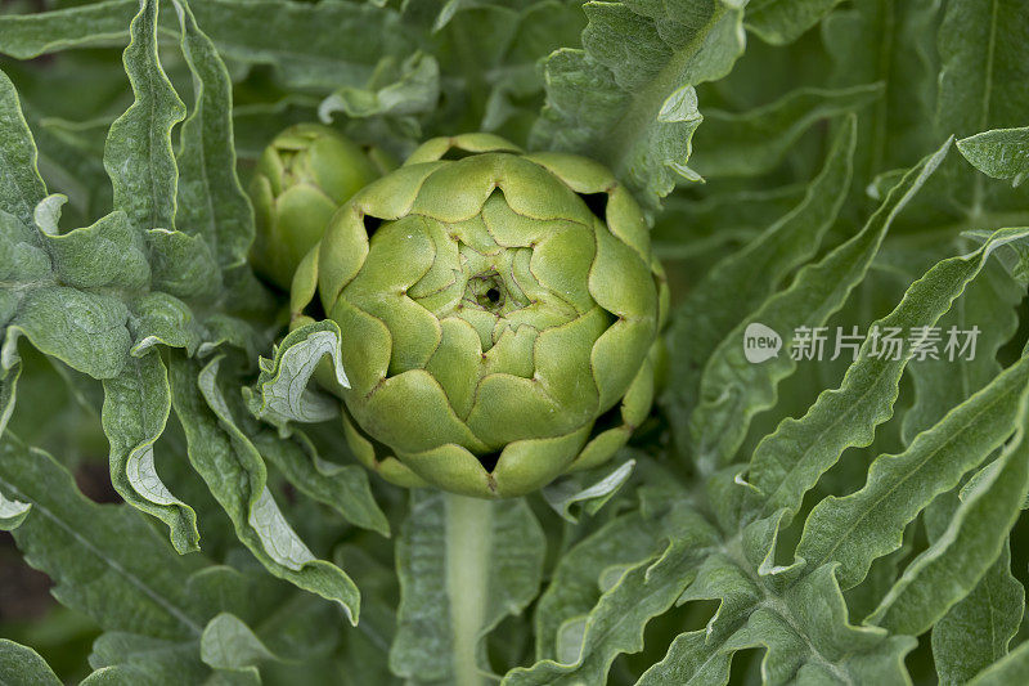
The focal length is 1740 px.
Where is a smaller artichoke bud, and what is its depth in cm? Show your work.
Pixel: (304, 193)
Edges: (256, 269), (341, 135)
Size in pixels = √((341 - 256)² + (269 - 135)²) = 159 px
Real size ≈ 4.5 cm
Depth = focal length × real size / size in pixels = 1740 × 4.5 / 159 = 49.2 cm
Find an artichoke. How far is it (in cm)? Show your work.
Pixel: (488, 317)
Edges: (470, 134), (508, 494)
Size in pixels = √((508 - 470)² + (494 - 134)²) = 362 px
Real size ≈ 9.5 cm
Depth = focal length × real size / size in pixels = 1740 × 9.5 / 362 = 45.7 cm
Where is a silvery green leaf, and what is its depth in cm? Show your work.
Pixel: (782, 318)
Edges: (697, 460), (947, 143)
Size in pixels = √((947 - 697)² + (460 - 143)²) = 404 px
Real size ≈ 11.7 cm
Depth = focal length × real size / size in pixels = 1740 × 11.7 / 404 = 50.4 cm
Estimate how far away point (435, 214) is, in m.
0.456
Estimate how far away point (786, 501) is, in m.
0.474
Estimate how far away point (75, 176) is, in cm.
54.4
